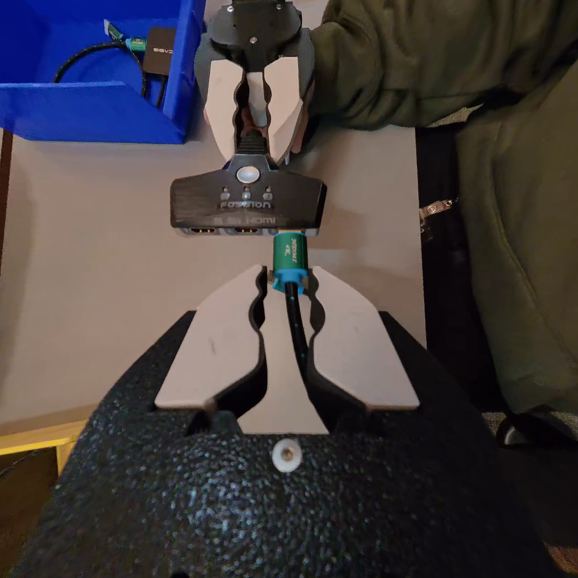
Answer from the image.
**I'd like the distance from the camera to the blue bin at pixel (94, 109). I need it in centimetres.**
26.9 cm.

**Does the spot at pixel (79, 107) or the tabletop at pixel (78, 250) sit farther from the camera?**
The tabletop at pixel (78, 250).

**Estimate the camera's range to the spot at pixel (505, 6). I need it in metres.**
0.215 m.

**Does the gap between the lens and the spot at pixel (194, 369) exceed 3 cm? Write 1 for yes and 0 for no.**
1

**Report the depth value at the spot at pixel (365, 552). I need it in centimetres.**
3.8 cm.

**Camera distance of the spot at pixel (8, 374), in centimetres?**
33.7 cm.

